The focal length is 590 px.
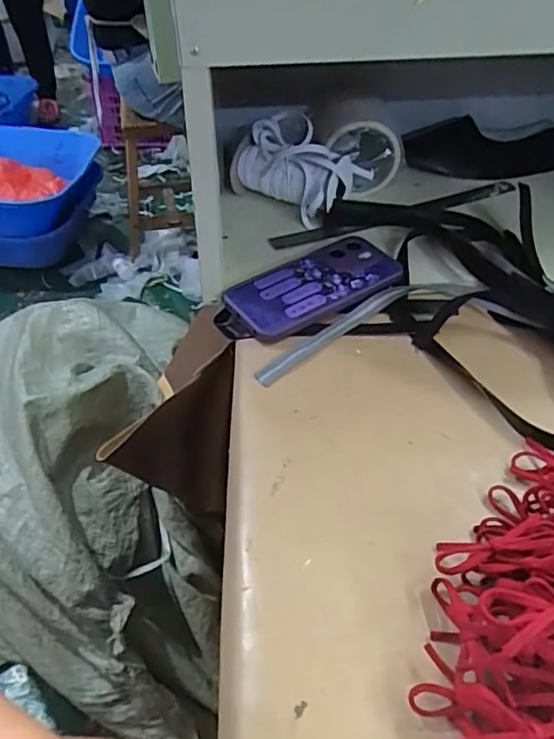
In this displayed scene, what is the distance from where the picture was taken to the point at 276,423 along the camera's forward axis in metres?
0.454

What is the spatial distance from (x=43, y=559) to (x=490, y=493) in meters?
0.553

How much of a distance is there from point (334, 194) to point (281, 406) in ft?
0.899

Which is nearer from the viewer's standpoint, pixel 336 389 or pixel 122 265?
pixel 336 389

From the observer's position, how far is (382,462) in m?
0.428

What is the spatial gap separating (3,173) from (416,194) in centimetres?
120.0

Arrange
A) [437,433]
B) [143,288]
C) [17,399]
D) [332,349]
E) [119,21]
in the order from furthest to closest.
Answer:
[143,288]
[119,21]
[17,399]
[332,349]
[437,433]

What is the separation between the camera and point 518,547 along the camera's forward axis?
1.131 feet

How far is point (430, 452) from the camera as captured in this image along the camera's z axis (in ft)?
1.426

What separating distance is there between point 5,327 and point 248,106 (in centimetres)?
52.8

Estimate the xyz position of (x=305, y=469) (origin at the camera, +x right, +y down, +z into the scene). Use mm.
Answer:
(21, 72, 421)

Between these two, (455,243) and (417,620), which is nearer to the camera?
(417,620)

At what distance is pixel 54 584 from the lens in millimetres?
707

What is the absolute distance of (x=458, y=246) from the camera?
63.1cm

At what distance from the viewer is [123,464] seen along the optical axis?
0.679 metres

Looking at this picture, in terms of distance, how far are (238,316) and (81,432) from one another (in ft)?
1.210

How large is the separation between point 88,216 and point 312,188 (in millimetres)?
1486

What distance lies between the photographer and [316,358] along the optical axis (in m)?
0.507

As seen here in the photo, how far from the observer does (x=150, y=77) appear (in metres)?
1.248

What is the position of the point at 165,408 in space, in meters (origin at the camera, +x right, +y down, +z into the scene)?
(-0.119, 0.042, 0.628)

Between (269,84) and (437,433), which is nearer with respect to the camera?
(437,433)

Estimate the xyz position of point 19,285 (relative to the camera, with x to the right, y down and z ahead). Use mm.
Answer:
(-755, -246, 1721)

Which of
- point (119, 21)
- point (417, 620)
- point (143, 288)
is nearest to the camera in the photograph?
point (417, 620)
